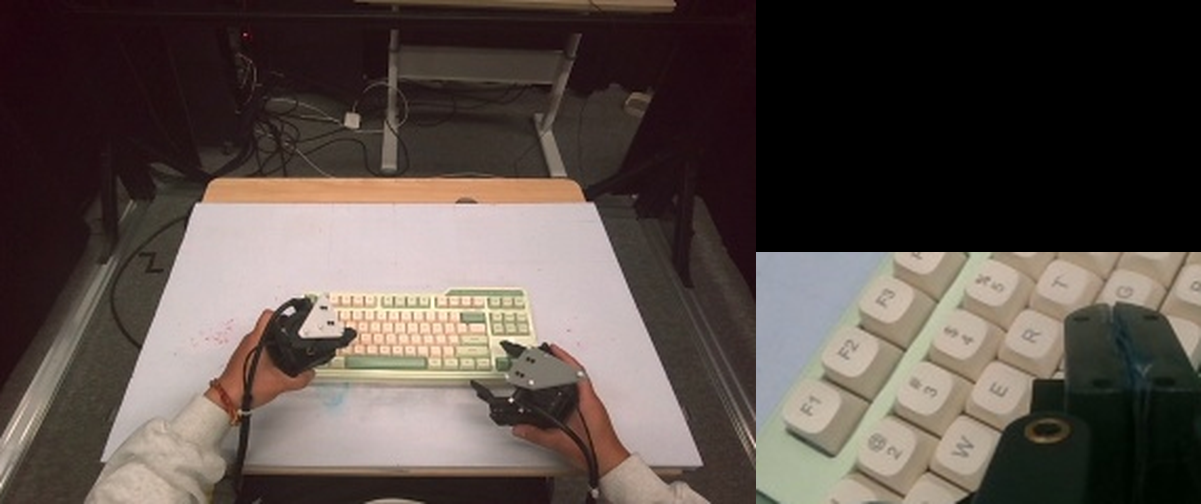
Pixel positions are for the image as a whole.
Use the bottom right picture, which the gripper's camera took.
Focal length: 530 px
the letter keys at (1055,289) camera range ... 15.8 cm
camera proximity point (820,316) vs point (1104,466) ... point (1104,466)
sensor-to-point (1043,473) distance ... 6.8 cm
point (1050,486) or point (867,274) in front ... point (1050,486)
